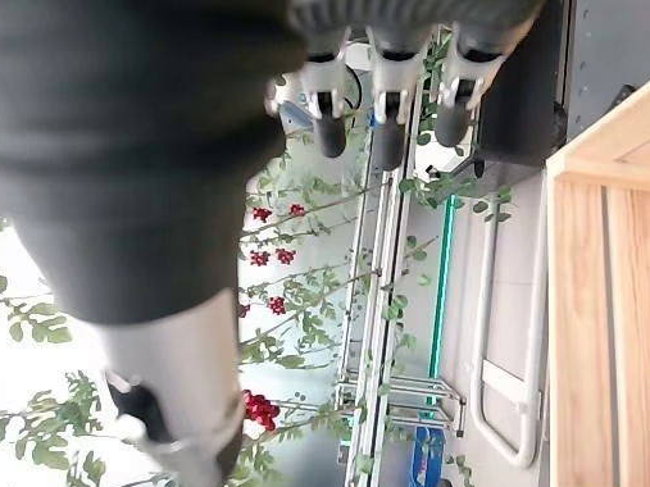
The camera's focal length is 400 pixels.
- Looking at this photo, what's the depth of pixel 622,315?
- approximately 31 cm
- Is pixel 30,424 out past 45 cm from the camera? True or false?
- true
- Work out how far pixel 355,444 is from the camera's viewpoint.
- approximately 76 cm
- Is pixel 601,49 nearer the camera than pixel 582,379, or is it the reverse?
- pixel 582,379
